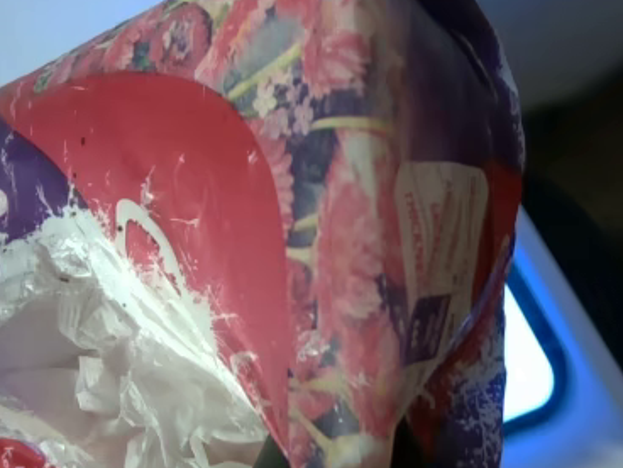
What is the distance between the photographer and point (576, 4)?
0.198 metres

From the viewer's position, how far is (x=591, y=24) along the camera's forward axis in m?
0.207

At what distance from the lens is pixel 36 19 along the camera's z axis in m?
0.200

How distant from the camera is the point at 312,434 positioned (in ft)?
0.210

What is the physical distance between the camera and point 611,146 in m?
0.218

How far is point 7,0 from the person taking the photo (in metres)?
0.196

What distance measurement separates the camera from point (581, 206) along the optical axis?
0.724 feet
